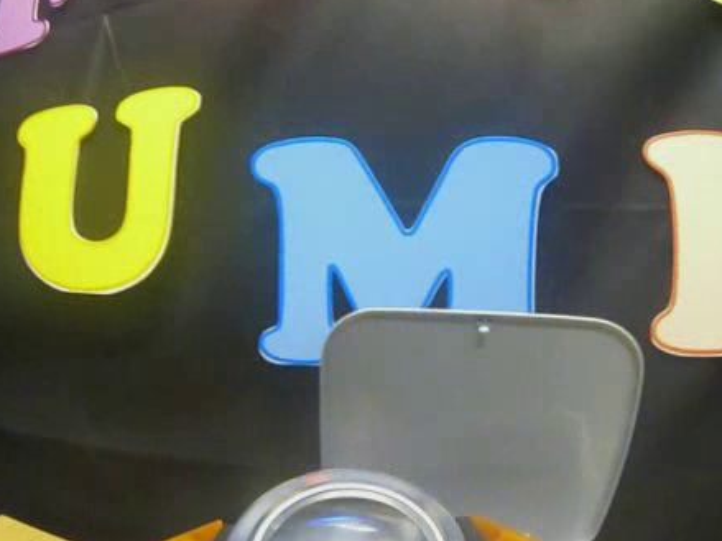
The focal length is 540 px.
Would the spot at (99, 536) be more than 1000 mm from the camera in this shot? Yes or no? No
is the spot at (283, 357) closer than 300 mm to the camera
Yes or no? No
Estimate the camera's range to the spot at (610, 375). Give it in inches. Looks like 10.8 in.
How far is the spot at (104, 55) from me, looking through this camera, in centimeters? It's about 63.1 cm away.
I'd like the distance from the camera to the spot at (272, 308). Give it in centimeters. Close to 58.8 cm.
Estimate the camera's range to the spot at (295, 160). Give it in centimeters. The camera is 58.6 cm from the spot at (295, 160).
